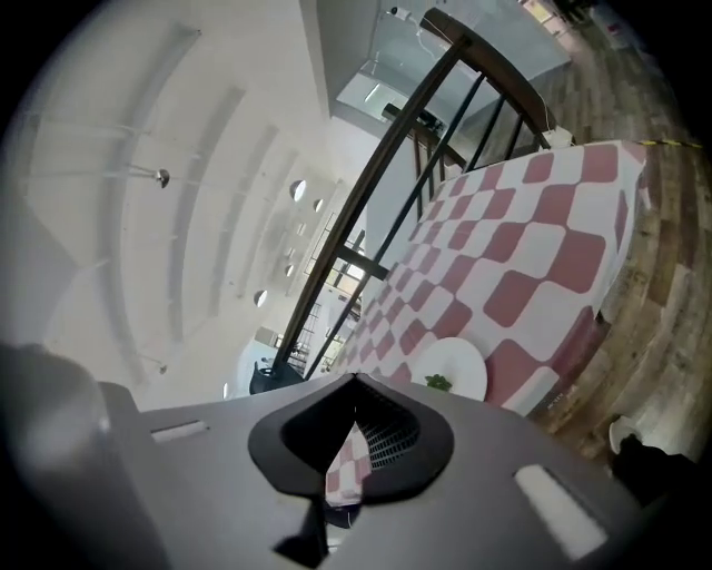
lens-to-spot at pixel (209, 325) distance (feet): 12.1
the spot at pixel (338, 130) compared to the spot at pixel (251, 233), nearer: spot at pixel (338, 130)
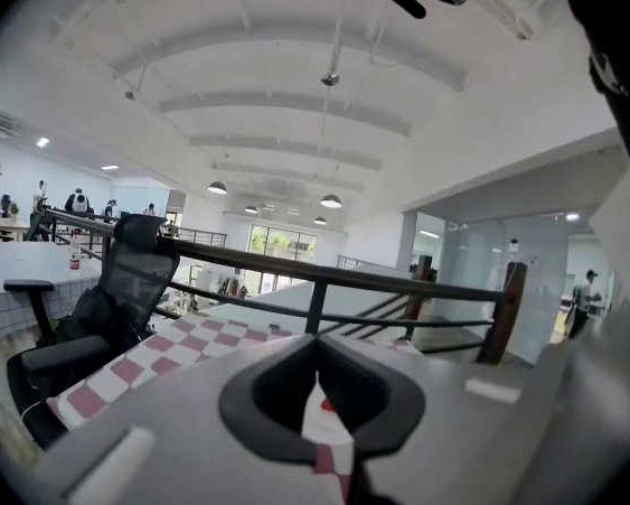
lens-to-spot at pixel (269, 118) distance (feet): 9.3
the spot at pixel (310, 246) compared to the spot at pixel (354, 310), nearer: spot at pixel (354, 310)
